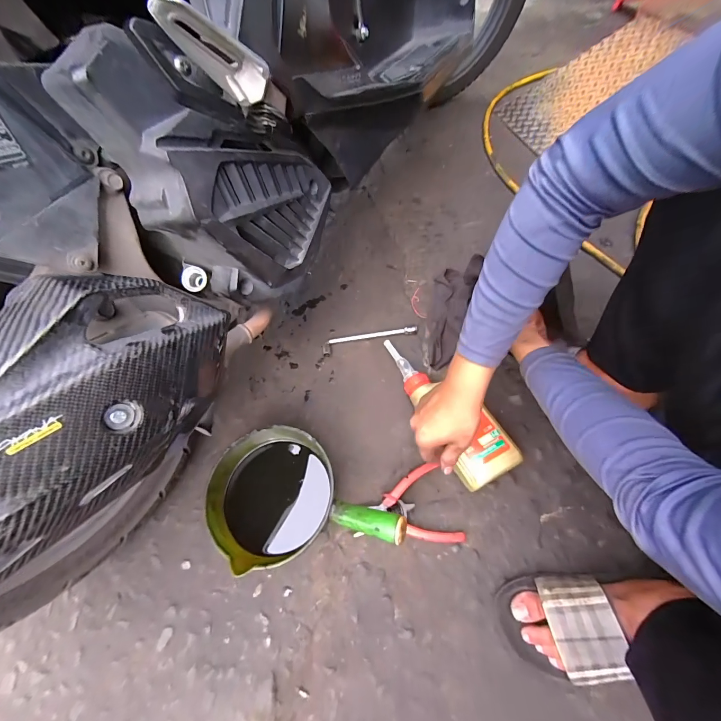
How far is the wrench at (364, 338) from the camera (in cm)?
67.1
